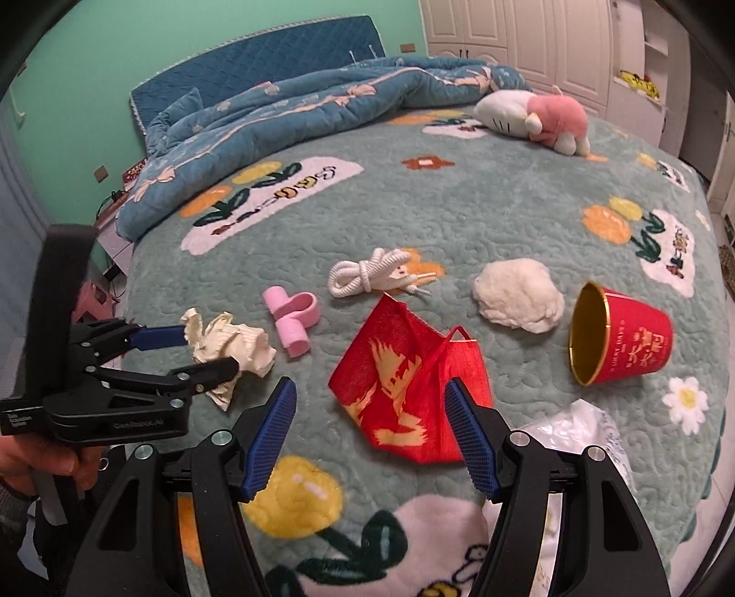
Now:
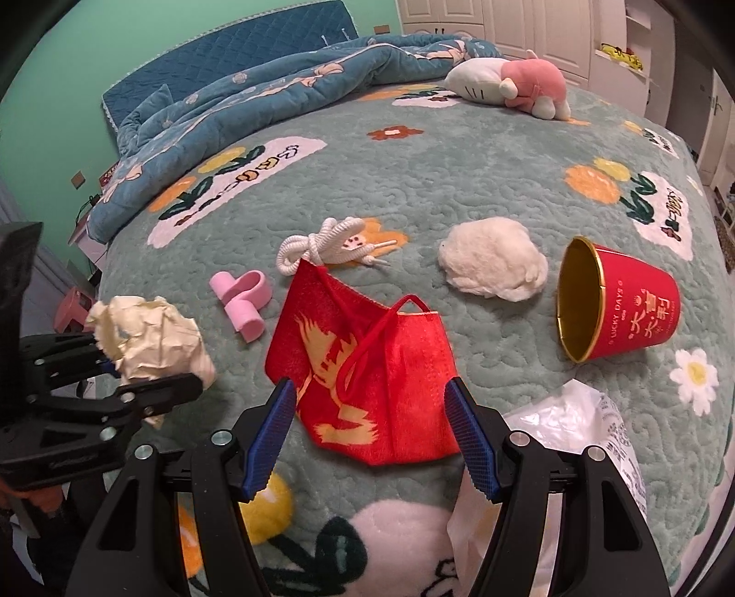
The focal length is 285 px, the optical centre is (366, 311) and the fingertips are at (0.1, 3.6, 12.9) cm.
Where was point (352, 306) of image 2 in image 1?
[421, 335]
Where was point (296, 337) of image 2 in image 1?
[367, 356]
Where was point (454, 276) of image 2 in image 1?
[486, 308]
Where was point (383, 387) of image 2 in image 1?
[435, 399]
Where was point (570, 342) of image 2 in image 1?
[579, 369]
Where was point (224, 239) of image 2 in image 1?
[269, 255]
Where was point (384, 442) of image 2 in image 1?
[432, 444]
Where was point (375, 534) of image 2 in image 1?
[416, 525]
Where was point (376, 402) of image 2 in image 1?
[427, 411]
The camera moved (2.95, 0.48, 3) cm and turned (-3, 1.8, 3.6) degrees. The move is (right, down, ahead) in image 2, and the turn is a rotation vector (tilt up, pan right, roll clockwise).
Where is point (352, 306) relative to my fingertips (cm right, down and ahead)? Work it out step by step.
In image 1: (421, 335)
Lens distortion: small
Without the rotation = (421, 335) rotated by (3, -1.8, -3.6) degrees = (413, 317)
Shift in x = 413 - 352 = 61 px
Pixels from centre = 413 - 366 = 47 px
Depth = (focal length * move right - pixels from centre * move ahead) / shift = (285 * 2.95 - 47 * 3) / 61 = (840.75 - 141) / 61 = 699.75 / 61 = 11.5 cm
Right of the camera = (x - centre x) * depth / focal length = (352 - 366) * 11.5 / 285 = -0.6 cm
Down from the camera = (y - centre y) * depth / focal length = (306 - 311) * 11.5 / 285 = -0.2 cm
Offset = (right, down, depth) - fingertips = (-0.6, -0.2, 11.5) - (0.1, 3.6, 12.9) = (-0.7, -3.8, -1.4) cm
Between the fingers? no
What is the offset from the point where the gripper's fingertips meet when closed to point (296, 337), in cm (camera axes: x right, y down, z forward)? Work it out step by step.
In image 1: (367, 356)
Lens distortion: small
Without the rotation = (367, 356) rotated by (3, -1.8, -3.6) degrees = (360, 341)
Shift in x = 360 - 296 = 64 px
Pixels from centre = 360 - 366 = -6 px
Depth = (focal length * move right - pixels from centre * move ahead) / shift = (285 * 2.95 - (-6) * 3) / 64 = (840.75 - (-18)) / 64 = 858.75 / 64 = 13.4 cm
Right of the camera = (x - centre x) * depth / focal length = (296 - 366) * 13.4 / 285 = -3.3 cm
Down from the camera = (y - centre y) * depth / focal length = (337 - 311) * 13.4 / 285 = 1.2 cm
Offset = (right, down, depth) - fingertips = (-3.3, 1.2, 13.4) - (0.1, 3.6, 12.9) = (-3.4, -2.4, 0.5) cm
Between the fingers? no
